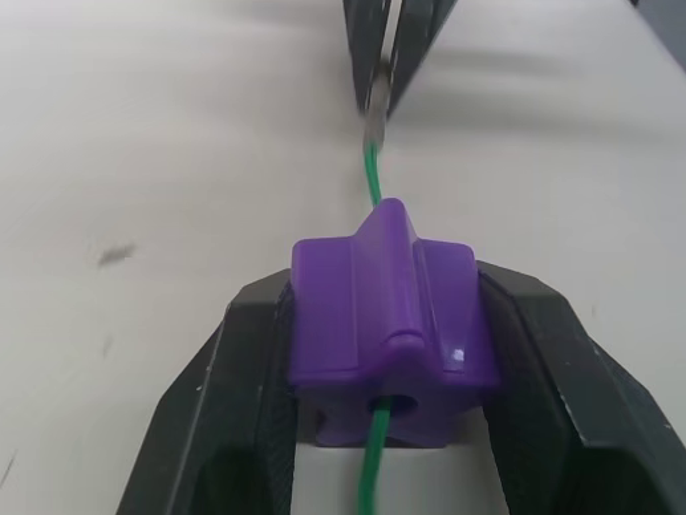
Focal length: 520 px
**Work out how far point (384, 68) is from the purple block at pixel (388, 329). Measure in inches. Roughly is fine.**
~3 inches.

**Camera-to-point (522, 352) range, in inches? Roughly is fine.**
~3 inches.

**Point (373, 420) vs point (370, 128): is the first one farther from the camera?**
No.

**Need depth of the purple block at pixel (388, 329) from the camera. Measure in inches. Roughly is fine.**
~3 inches.

